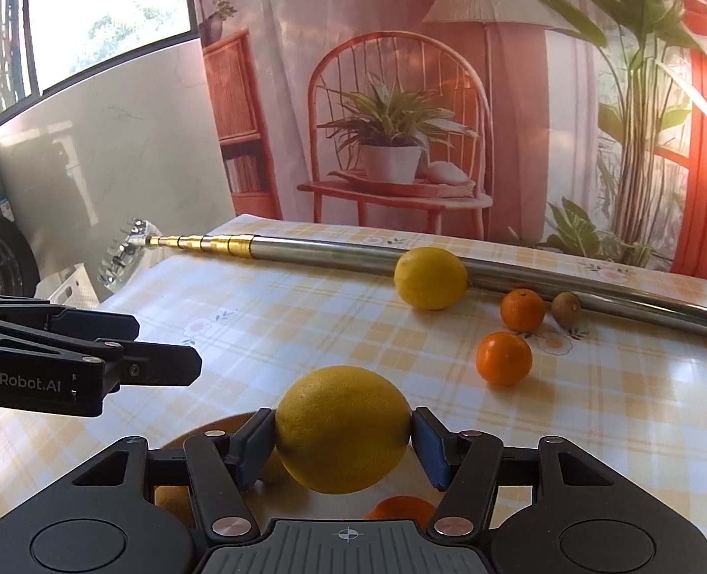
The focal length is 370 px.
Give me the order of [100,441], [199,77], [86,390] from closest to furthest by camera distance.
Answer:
[86,390]
[100,441]
[199,77]

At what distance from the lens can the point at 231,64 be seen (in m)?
0.824

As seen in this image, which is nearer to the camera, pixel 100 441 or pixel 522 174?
pixel 100 441

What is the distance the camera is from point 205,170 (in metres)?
1.219

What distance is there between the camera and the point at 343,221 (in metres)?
0.922

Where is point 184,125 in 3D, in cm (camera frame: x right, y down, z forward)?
(-56.9, -56.8, 112.1)

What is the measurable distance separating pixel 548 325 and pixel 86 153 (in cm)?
145.4

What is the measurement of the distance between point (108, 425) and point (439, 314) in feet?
0.961

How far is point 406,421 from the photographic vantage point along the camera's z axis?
126 millimetres

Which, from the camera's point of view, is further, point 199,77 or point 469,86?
point 199,77

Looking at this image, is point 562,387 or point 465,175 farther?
point 465,175

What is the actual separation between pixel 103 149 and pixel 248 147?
63.1 cm

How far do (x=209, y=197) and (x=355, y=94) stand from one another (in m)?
0.748

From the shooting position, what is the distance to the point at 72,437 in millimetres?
227

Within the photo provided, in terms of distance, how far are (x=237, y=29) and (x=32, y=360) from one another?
978mm

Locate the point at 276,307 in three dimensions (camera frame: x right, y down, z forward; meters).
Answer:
(-0.074, 0.020, 0.361)

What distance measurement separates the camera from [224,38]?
2.587 ft

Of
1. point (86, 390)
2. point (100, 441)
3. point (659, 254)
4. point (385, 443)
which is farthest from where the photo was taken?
point (659, 254)

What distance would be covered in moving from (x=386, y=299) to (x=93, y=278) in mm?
1359

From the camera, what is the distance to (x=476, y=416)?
22.2 centimetres

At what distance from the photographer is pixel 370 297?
358mm

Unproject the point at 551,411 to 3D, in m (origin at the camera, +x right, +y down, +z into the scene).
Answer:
(0.131, 0.078, 0.214)

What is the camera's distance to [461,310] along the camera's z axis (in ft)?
1.064
